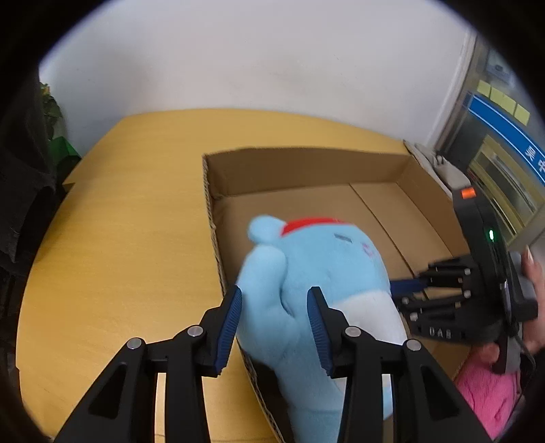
Q1. Quick one: depth of the yellow wooden table located at [119, 259]?
[A] 457mm [B] 1005mm [C] 2210mm [D] 208mm
A1. D

Q2. need distance the yellow wooden table located at [119, 259] to point [363, 188]
[A] 409mm [B] 735mm
A2. A

Q3. Quick one: depth of point [120, 106]?
[A] 492mm [B] 704mm
A3. A

